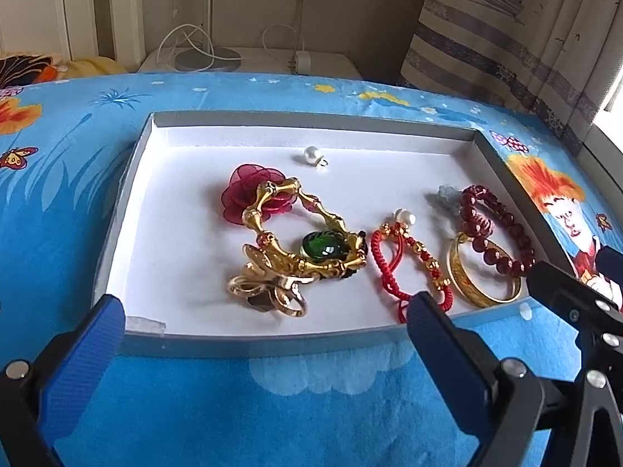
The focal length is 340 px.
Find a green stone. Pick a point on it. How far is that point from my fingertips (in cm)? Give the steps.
Where the fingertips would meet: at (265, 290), depth ≈ 13.1 cm
Green stone: at (321, 246), depth ≈ 19.3 cm
Forward = object depth - fingertip depth = 19.3 - 13.1 = 6.2 cm
Right of the fingertips ≈ 3.2 cm
Down from the fingertips ≈ -0.9 cm
Distance = √(forward² + right² + down²) = √(6.2² + 3.2² + (-0.9)²) = 7.0 cm
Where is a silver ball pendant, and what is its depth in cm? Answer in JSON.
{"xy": [401, 215], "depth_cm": 21.6}
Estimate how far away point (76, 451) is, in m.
0.109
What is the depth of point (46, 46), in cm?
70.4
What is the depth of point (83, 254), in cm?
18.6
